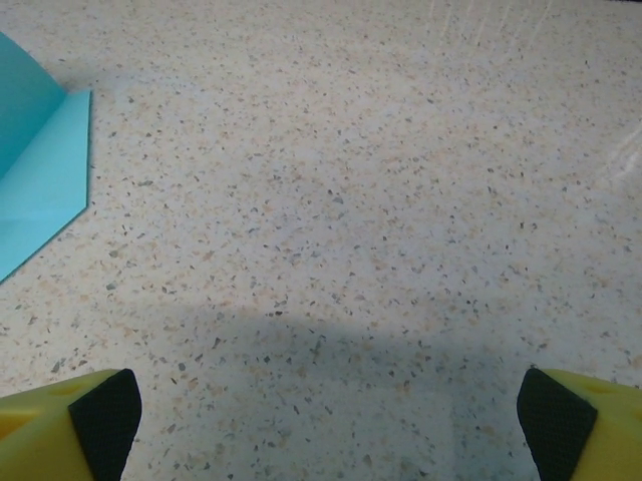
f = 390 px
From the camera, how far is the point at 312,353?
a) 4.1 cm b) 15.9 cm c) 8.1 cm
b
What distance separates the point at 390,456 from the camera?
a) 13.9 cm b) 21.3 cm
a
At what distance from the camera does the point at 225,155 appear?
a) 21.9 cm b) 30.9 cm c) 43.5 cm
a
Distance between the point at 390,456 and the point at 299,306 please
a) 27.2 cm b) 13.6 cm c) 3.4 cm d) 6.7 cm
d
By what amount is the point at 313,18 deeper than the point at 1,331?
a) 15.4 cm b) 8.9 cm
a
